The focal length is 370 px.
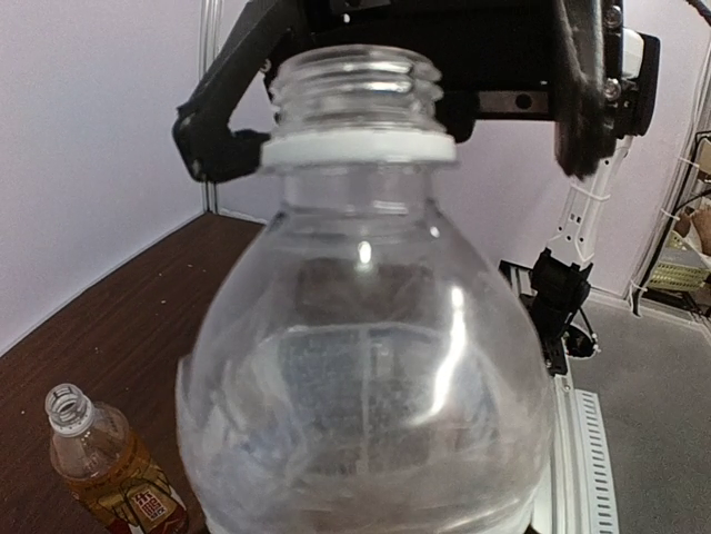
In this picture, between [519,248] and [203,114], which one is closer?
[203,114]

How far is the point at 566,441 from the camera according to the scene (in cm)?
38.3

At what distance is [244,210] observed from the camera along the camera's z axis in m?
0.86

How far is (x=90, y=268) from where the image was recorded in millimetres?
551

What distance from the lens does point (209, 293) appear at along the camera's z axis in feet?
1.86

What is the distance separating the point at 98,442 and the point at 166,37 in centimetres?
73.5

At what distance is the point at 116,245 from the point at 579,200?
776mm

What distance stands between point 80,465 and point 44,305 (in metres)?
0.47

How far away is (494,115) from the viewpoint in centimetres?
12.3

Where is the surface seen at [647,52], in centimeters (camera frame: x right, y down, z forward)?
(30.9, -24.6, 27.6)

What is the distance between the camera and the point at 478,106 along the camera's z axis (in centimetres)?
12.0

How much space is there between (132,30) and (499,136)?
0.71 metres

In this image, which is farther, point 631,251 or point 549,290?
point 631,251

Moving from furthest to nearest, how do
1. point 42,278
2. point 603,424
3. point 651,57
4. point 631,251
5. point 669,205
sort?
point 631,251
point 669,205
point 42,278
point 603,424
point 651,57

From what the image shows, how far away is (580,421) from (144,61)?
0.93 m

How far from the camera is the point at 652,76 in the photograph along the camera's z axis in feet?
0.94

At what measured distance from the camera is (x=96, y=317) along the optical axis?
0.47 m

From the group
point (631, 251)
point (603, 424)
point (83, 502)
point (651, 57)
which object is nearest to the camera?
point (83, 502)

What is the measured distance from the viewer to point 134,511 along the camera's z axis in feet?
0.67

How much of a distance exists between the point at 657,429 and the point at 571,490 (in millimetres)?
201

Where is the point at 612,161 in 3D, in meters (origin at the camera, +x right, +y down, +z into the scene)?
(0.302, -0.142, 0.372)

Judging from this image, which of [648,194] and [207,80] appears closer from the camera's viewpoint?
[207,80]

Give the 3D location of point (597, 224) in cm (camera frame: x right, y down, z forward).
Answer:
(31.0, -7.2, 43.0)
